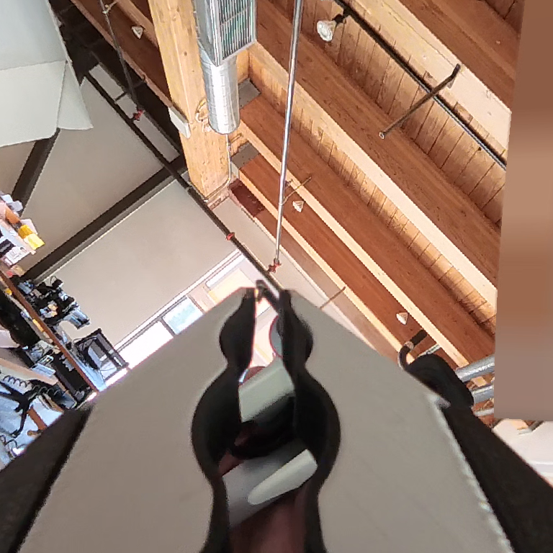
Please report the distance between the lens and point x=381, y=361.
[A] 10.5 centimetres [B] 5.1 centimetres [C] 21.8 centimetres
[A]
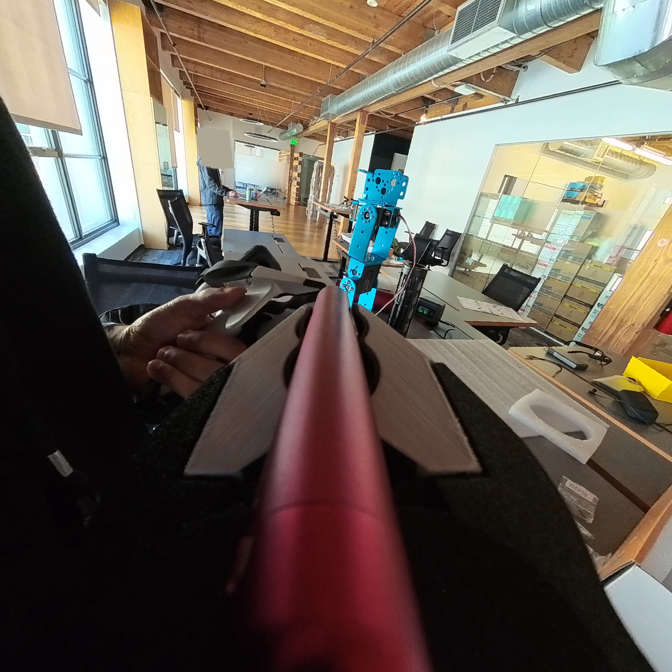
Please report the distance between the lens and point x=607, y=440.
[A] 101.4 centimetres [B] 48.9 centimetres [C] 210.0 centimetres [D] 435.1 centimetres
[B]
